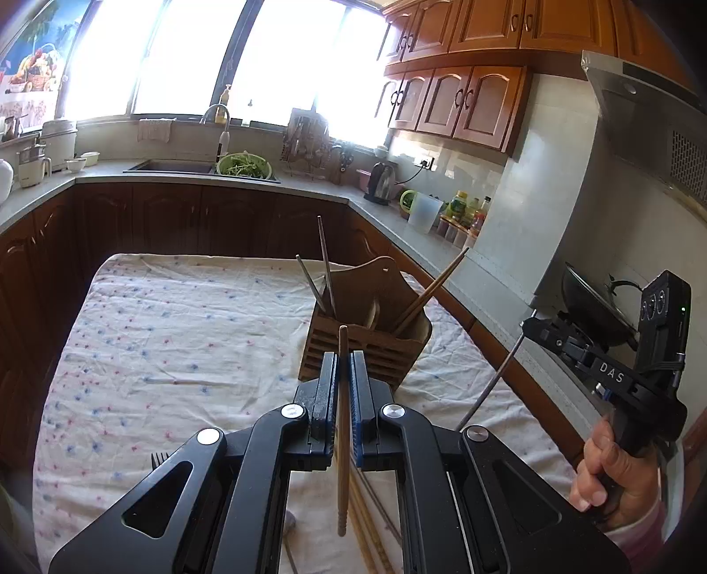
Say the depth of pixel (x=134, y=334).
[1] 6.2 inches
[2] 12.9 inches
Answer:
2
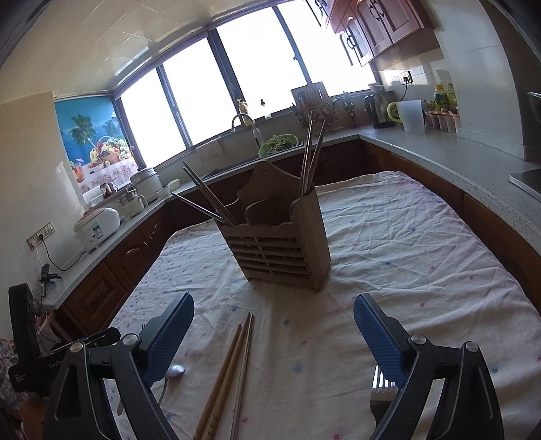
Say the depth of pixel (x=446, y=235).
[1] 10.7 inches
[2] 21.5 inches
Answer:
1
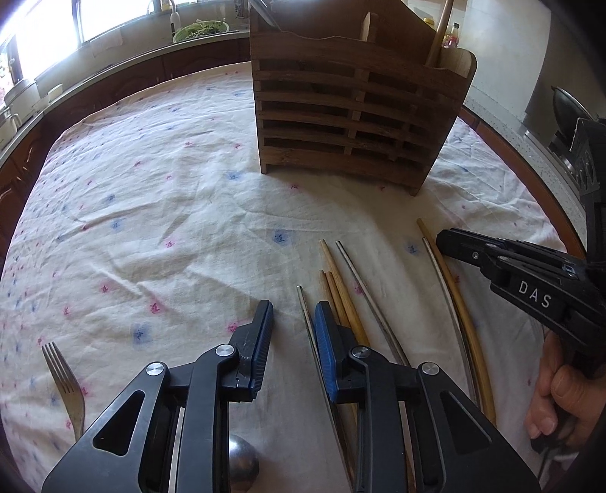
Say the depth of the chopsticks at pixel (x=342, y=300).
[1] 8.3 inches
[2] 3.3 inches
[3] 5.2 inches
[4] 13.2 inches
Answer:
3
